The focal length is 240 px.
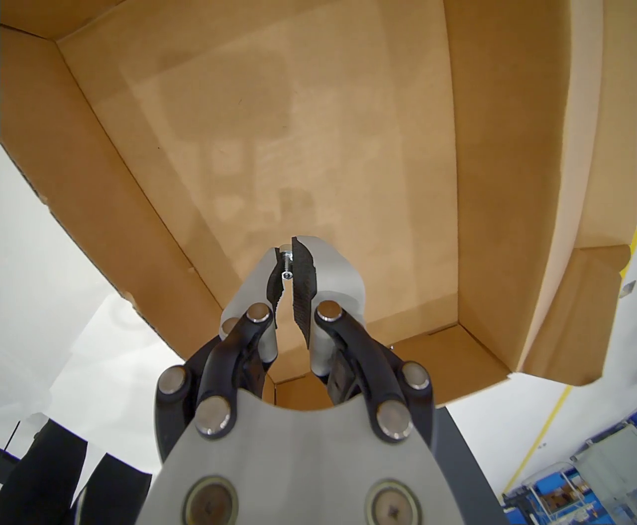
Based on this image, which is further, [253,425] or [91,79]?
[91,79]

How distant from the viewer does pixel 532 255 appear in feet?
0.455

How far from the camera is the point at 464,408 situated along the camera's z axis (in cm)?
189.2

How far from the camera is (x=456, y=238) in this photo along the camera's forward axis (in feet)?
0.640

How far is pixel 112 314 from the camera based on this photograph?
0.195 metres

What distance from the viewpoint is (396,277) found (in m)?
0.206

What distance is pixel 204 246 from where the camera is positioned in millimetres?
170

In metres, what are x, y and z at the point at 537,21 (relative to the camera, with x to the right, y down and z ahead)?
(0.098, -0.100, 0.086)

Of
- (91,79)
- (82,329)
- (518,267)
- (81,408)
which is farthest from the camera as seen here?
(81,408)

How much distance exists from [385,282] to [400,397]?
0.152 metres

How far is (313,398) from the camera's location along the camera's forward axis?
227 mm

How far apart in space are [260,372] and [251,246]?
104mm

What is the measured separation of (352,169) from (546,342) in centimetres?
23.2

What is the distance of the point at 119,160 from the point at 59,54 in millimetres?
58

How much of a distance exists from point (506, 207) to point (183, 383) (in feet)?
0.619

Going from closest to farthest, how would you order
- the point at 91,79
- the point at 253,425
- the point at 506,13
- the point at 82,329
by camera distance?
the point at 253,425 < the point at 506,13 < the point at 91,79 < the point at 82,329

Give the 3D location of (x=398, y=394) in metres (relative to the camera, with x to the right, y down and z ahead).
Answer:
(0.024, 0.037, 0.062)

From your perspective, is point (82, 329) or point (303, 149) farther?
point (82, 329)

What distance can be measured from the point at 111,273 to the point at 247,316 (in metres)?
0.070

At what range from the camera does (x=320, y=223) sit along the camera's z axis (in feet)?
0.569

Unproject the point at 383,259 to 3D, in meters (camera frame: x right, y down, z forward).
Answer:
(0.061, 0.004, 0.195)

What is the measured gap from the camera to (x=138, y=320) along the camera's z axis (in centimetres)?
20.1

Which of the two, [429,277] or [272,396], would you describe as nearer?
[429,277]
